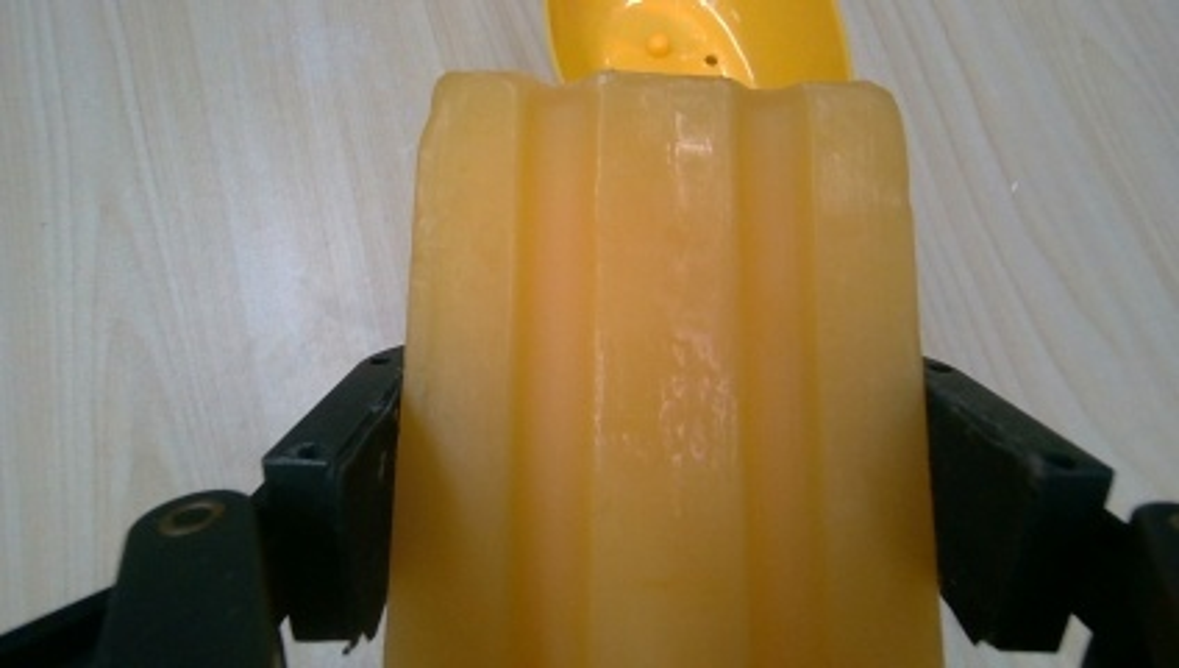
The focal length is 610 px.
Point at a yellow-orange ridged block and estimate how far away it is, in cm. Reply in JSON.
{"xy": [660, 513], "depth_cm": 7.2}
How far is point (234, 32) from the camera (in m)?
0.22
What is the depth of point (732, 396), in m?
0.07
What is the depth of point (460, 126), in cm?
8.0
